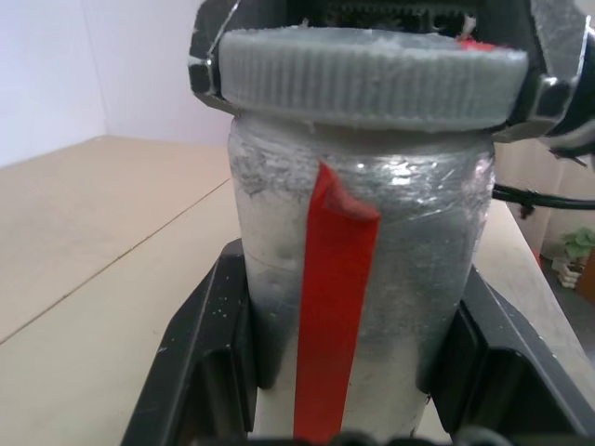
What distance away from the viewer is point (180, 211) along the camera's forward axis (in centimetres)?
44.2

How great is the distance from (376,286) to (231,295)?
0.087ft

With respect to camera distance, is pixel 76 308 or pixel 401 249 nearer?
pixel 401 249

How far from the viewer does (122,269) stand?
32.9cm

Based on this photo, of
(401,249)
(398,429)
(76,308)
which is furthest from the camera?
(76,308)

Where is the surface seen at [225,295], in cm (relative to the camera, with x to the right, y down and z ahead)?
(-1.3, 1.3, 6.6)

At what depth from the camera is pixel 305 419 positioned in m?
0.070

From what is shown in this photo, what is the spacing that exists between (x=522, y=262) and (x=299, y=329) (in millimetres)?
355

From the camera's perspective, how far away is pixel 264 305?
0.212 feet

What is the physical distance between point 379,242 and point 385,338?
0.058ft

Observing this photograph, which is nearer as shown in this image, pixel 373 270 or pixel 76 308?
pixel 373 270

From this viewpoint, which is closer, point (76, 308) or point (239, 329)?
point (239, 329)

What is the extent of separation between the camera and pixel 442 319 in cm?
6.3

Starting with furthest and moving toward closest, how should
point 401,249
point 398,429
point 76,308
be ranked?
point 76,308 → point 398,429 → point 401,249

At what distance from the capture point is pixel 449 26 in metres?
0.066

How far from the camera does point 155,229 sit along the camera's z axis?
15.61 inches

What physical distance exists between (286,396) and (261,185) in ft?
0.139

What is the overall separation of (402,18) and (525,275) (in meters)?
0.329

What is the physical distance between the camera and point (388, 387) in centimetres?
6.7

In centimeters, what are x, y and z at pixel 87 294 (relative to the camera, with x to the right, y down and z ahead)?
(-17.4, 5.8, 29.7)

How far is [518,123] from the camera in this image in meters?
0.055

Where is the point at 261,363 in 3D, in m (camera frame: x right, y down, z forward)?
(-0.008, 0.028, 0.072)

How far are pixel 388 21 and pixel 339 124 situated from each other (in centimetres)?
2.9
